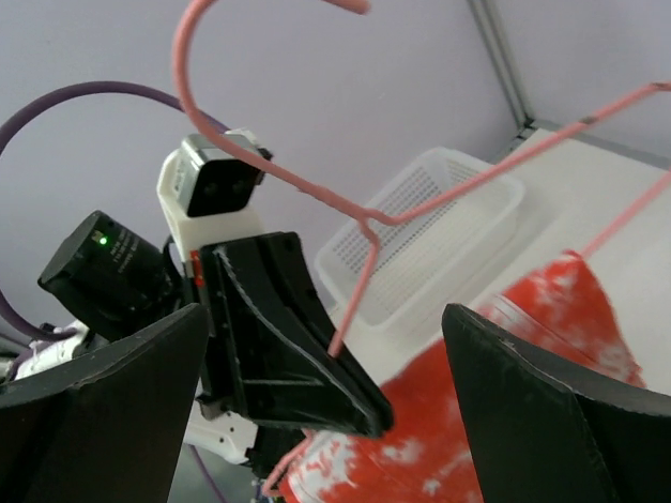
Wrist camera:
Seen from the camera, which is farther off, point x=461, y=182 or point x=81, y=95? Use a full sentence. For point x=461, y=182 versus point x=81, y=95, the deeper object is point x=461, y=182.
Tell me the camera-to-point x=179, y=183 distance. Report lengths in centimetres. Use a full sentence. Point x=179, y=183 appears at a camera distance of 22.6cm.
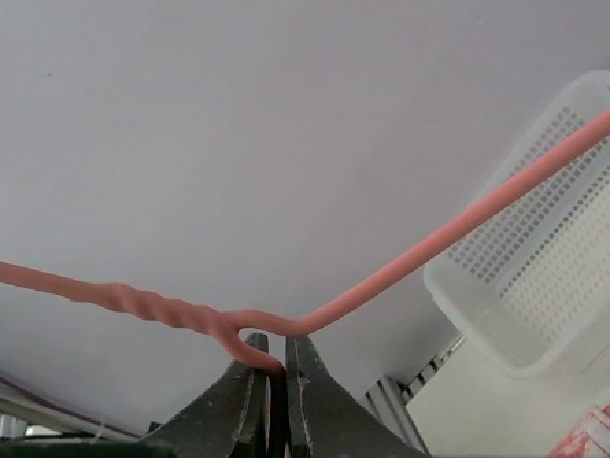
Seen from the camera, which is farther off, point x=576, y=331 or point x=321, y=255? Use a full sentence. For point x=576, y=331 versus point x=321, y=255, the deeper object is point x=321, y=255.
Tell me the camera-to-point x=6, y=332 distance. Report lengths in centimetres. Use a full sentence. Point x=6, y=332 appears at a camera distance of 71.2cm.
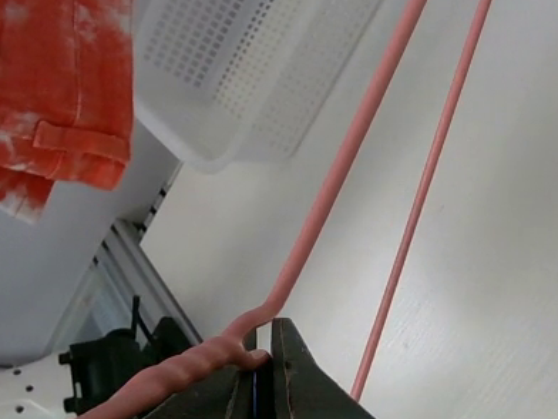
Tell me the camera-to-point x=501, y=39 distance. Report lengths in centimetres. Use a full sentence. Point x=501, y=39 appears at a camera distance of 46.4cm.
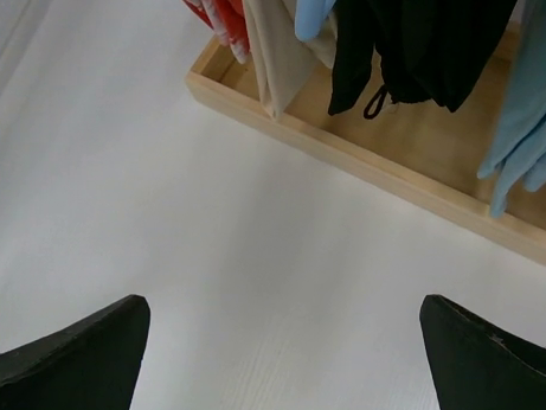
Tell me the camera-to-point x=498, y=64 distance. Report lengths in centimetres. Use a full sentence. Point x=498, y=64 appears at a camera distance of 57.6cm.
